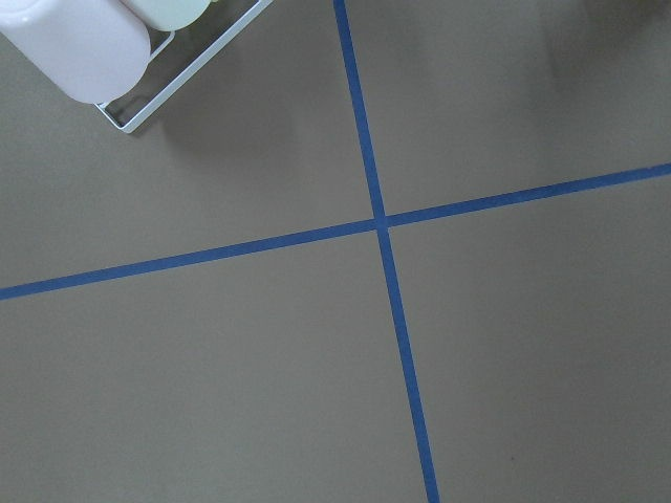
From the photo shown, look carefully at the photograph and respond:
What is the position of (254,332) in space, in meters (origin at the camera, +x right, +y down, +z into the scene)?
(-0.069, 0.066, 0.411)

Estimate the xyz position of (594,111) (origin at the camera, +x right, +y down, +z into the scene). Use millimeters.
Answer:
(214, -118, 402)

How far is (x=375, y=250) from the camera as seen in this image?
1.337 ft

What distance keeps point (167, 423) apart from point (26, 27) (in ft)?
1.011

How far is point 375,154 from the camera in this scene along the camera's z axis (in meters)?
0.407

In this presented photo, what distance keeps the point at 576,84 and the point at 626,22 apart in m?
0.066

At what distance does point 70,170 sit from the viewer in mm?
413

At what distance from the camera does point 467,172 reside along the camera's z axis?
405mm

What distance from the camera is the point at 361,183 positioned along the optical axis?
16.03 inches

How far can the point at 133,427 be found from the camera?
41.5 centimetres

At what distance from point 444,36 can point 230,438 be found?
0.382 meters

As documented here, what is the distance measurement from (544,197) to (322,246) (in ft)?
0.618

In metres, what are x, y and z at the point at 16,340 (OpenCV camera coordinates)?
(-0.274, 0.073, 0.416)

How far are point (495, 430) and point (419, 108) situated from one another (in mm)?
275

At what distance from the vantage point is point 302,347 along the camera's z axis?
1.345 feet

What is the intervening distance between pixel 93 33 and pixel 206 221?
16.0cm

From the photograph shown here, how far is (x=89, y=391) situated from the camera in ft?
1.362

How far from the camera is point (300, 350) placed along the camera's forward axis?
410mm
